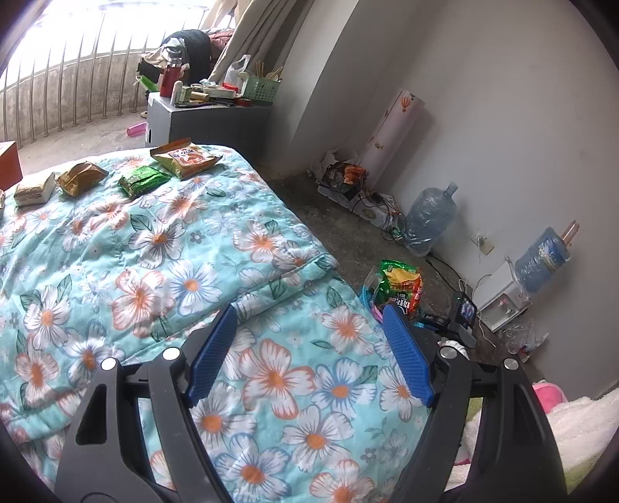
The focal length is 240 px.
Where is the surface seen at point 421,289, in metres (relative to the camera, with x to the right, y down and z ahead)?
(0.377, 0.151, 0.746)

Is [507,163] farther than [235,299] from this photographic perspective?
Yes

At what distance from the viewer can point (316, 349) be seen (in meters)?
0.235

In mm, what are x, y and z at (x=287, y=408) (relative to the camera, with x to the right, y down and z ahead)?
(-22, 149, 180)

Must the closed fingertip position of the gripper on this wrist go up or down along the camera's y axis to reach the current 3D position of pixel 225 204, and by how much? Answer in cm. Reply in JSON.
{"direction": "up", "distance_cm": 9.3}

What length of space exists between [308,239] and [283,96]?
47.30 inches

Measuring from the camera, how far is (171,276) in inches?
8.53

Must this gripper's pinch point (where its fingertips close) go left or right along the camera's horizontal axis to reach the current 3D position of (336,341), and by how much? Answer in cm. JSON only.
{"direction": "right", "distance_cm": 2.8}

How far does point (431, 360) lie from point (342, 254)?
1101mm

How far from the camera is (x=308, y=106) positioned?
1.137 m

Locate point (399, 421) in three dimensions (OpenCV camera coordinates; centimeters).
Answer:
(9.7, 19.5, 19.6)

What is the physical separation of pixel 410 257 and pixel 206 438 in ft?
4.786

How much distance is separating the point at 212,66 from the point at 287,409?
1.626 metres

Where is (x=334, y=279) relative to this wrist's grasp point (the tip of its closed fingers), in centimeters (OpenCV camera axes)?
(3.2, 1.1, 18.7)

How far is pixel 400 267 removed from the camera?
783 millimetres

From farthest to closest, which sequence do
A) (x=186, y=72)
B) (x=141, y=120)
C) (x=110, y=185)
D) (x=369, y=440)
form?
(x=141, y=120) → (x=186, y=72) → (x=110, y=185) → (x=369, y=440)

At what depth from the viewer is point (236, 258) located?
26.0 cm

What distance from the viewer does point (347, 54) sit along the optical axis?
982mm

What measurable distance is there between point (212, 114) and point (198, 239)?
889mm

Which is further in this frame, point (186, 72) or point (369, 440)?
point (186, 72)

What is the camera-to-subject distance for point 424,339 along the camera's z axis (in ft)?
0.281

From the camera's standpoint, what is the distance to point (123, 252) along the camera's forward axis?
0.685 feet

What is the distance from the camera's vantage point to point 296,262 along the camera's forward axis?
29.7 centimetres

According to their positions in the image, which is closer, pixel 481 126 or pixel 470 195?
pixel 481 126

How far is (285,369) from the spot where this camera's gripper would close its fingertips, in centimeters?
11.9

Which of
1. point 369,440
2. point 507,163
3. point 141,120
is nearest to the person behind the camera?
point 369,440

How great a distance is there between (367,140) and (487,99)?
941 millimetres
